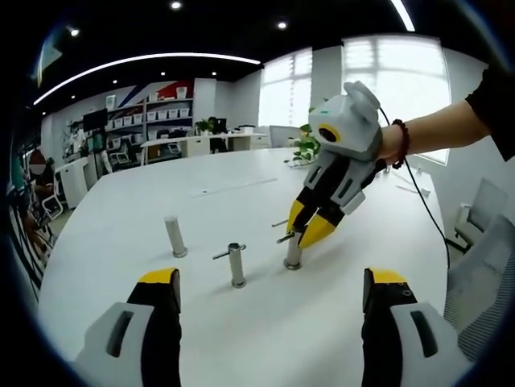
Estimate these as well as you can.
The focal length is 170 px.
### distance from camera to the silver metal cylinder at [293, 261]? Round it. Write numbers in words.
Twenty-two centimetres

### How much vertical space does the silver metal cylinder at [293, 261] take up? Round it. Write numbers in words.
Six centimetres

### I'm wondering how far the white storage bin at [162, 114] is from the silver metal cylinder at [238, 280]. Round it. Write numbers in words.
Five hundred thirty-two centimetres

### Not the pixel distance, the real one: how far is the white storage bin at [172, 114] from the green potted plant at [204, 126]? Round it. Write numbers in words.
Two hundred five centimetres

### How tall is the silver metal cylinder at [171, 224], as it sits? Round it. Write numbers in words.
Six centimetres

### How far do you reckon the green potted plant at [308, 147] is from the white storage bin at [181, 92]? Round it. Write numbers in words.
Five hundred twelve centimetres

